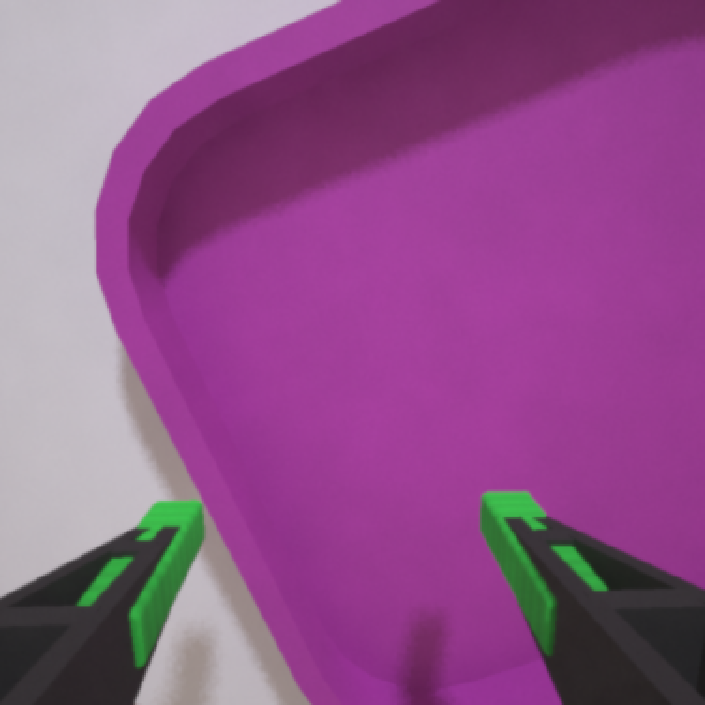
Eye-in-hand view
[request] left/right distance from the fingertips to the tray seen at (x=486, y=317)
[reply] 37 mm right
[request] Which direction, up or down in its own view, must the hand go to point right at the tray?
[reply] up
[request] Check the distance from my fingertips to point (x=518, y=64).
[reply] approx. 107 mm
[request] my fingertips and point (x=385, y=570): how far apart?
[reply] approx. 52 mm
